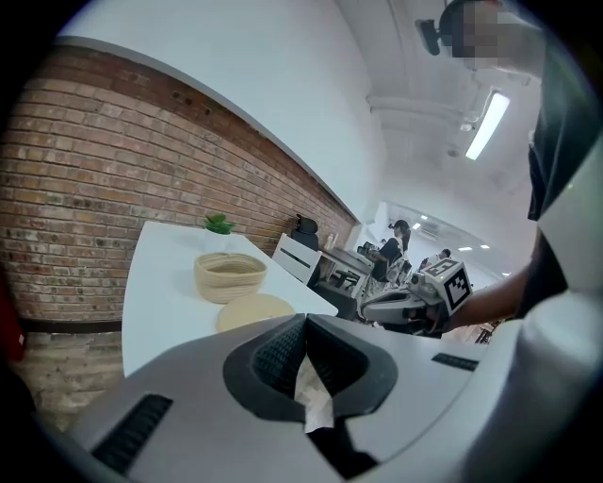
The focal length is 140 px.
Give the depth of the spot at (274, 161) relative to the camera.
Close to 96.1 cm.

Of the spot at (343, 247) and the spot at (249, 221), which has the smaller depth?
The spot at (249, 221) is nearer the lens.

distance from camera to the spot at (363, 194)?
Roughly 225.7 cm.

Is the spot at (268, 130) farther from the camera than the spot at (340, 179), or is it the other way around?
The spot at (340, 179), I'd say.

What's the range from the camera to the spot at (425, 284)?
The spot at (425, 284) sits about 21.4 cm away.

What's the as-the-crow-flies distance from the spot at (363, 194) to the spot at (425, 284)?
Best guess: 236.5 cm.

